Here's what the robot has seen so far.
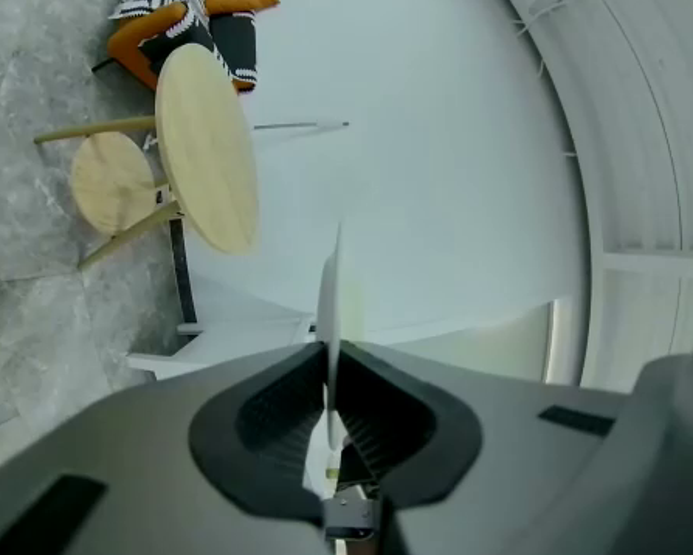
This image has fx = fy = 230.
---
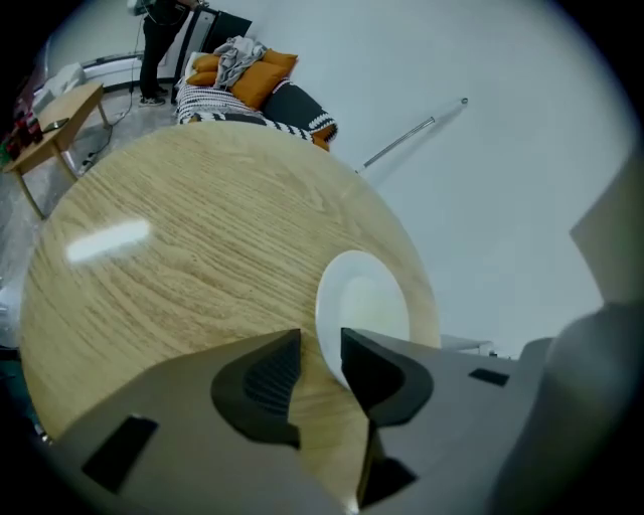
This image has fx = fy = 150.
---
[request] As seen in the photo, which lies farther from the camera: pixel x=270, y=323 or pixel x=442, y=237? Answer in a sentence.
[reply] Comparing pixel x=442, y=237 and pixel x=270, y=323, the more distant object is pixel x=442, y=237.
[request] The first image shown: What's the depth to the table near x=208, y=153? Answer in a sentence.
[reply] The table near x=208, y=153 is at a depth of 436 millimetres.
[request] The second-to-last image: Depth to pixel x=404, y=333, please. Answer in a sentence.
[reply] Looking through the camera, pixel x=404, y=333 is about 1317 millimetres away.
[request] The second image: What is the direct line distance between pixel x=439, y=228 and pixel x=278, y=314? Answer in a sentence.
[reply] Measured point to point, pixel x=439, y=228 and pixel x=278, y=314 are 693 millimetres apart.
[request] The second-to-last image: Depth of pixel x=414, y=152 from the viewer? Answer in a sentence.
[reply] Relative to the camera, pixel x=414, y=152 sits at a depth of 1136 millimetres.
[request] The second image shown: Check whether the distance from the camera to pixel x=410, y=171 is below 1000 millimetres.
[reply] yes
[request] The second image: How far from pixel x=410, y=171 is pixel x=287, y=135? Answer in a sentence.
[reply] distance from pixel x=287, y=135 to pixel x=410, y=171 is roughly 555 millimetres
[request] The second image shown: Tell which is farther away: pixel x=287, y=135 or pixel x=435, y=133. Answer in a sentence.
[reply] Comparing how far pixel x=287, y=135 and pixel x=435, y=133 are from the camera, the farther is pixel x=435, y=133.
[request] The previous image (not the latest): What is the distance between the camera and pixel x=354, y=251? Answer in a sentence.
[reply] The distance from the camera to pixel x=354, y=251 comes out to 1219 millimetres.
